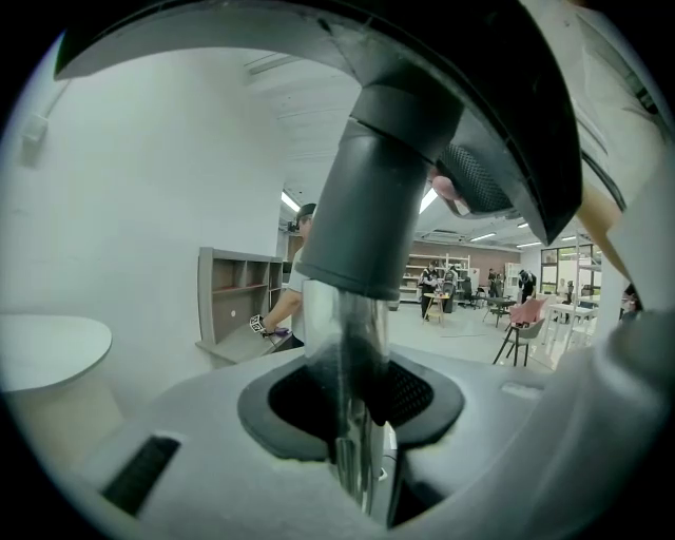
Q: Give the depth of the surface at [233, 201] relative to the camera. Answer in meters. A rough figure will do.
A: 1.09
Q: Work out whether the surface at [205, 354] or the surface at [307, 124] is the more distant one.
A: surface at [307, 124]
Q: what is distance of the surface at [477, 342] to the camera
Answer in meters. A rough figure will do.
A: 2.18
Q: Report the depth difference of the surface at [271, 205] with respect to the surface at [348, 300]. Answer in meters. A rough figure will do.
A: 1.60
